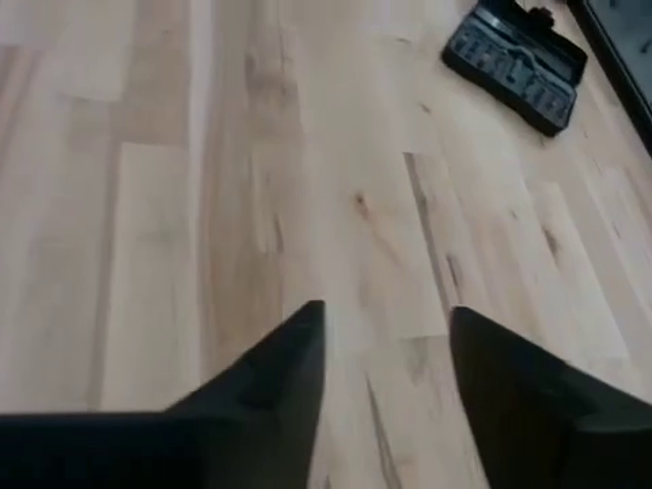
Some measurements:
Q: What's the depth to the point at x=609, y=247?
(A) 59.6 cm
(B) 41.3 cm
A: B
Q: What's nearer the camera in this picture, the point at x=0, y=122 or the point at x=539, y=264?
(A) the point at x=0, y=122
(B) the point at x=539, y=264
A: A
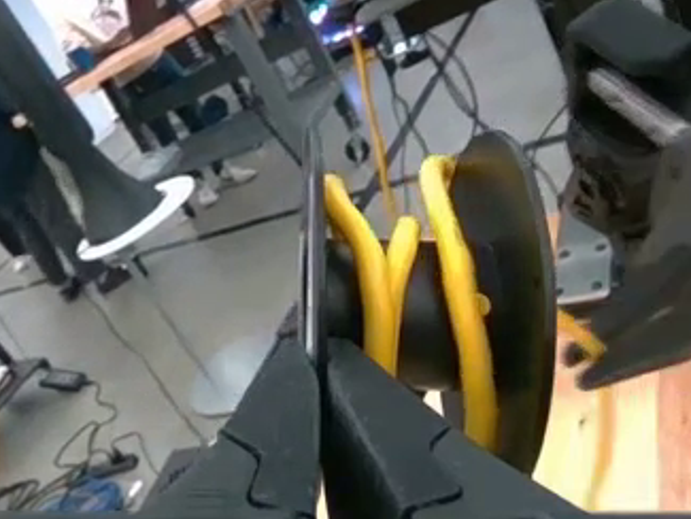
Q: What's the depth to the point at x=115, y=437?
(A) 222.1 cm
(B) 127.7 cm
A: A
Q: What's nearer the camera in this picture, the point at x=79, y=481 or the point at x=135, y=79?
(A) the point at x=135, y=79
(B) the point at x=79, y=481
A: B
